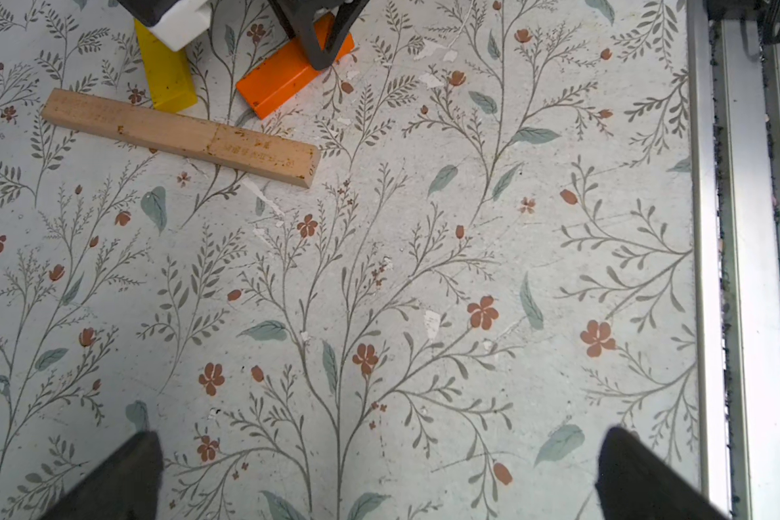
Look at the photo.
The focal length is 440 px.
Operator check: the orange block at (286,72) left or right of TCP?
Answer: left
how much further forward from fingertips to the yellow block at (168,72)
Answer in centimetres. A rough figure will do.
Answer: 27
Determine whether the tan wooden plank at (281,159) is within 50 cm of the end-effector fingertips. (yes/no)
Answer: yes
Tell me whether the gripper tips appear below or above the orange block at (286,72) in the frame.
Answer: below
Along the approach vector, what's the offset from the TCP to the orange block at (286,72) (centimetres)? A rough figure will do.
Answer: 26
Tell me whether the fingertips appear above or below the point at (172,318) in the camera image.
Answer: below
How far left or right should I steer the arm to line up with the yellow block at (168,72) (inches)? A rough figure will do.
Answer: left: 6
